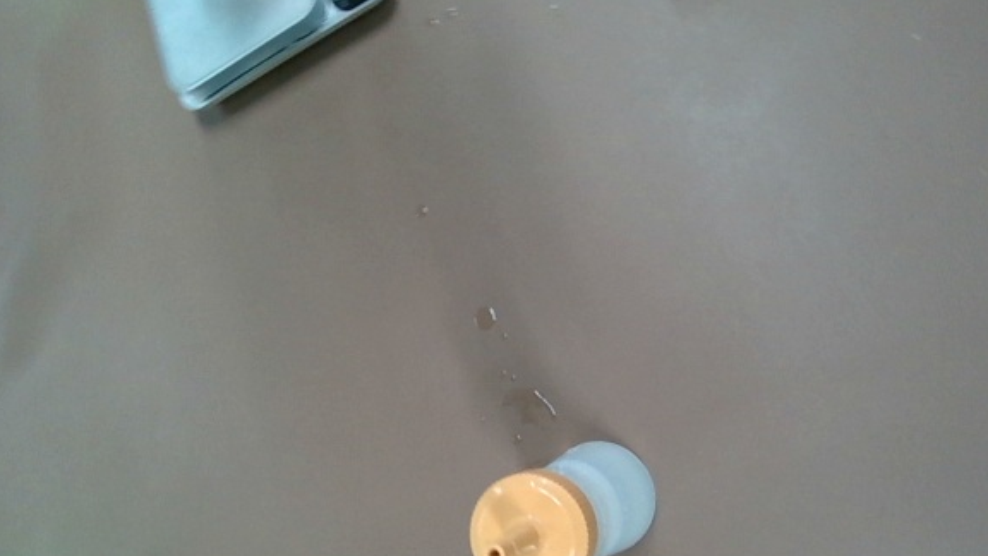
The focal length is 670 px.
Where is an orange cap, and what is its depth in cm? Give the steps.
Location: (536, 527)
Endpoints: (470, 535), (597, 535)
Size in pixels = 597 - 470 = 127 px
True size ≈ 5.3 cm
Depth = focal length * true size / size in pixels = 670 * 5.3 / 127 = 28.0 cm
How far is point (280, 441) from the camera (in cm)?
51.3
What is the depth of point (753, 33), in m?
0.423
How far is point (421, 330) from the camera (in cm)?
48.2
